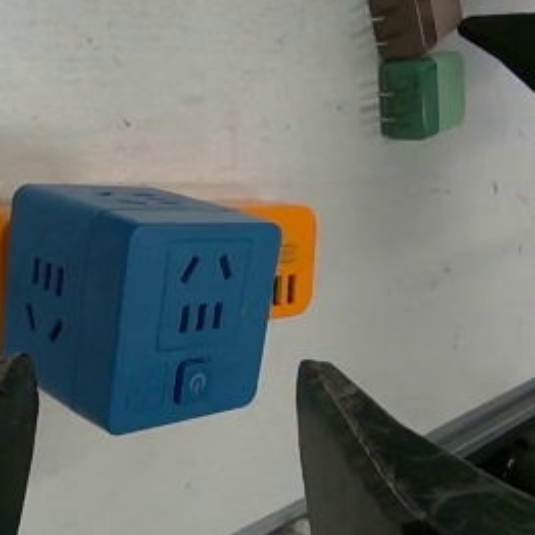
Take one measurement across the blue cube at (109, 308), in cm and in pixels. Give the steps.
Physical size ≈ 8.0 cm
Edge pixels: (5, 298), (267, 324)
Size in the image = √((267 - 5)² + (324 - 298)²) = 263 px
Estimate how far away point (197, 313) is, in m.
0.226
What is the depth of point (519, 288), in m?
0.577
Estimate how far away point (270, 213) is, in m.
0.336
